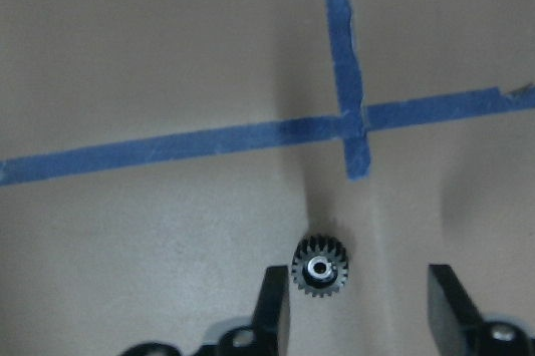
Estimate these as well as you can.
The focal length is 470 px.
To center the gear @ (319, 261) on the tool axis, the gripper moves 1.3 centimeters to the left and 0.2 centimeters up.
The approach depth from the fingertips to the gear @ (319, 261) is about 2.0 centimeters.
